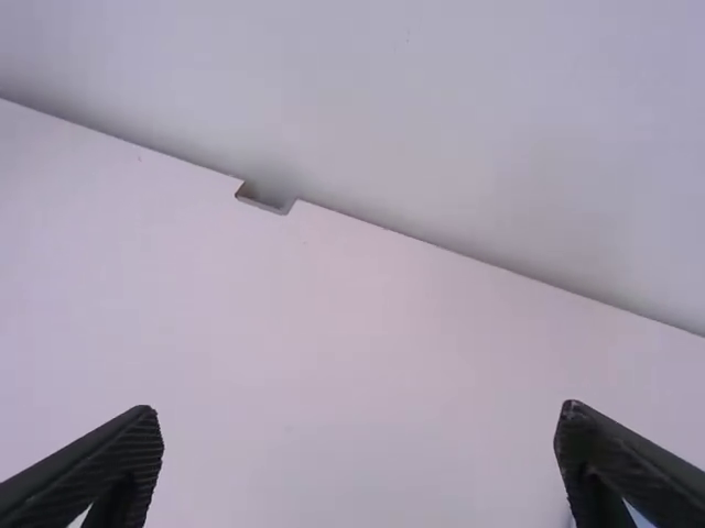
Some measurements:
pixel (479, 362) farther than pixel (597, 430) by: 0.321 m.
pixel (606, 356) farther than pixel (399, 20) by: 0.076 m.
pixel (590, 334) range from camera: 0.434 m.
estimated depth of pixel (405, 297): 0.433 m.
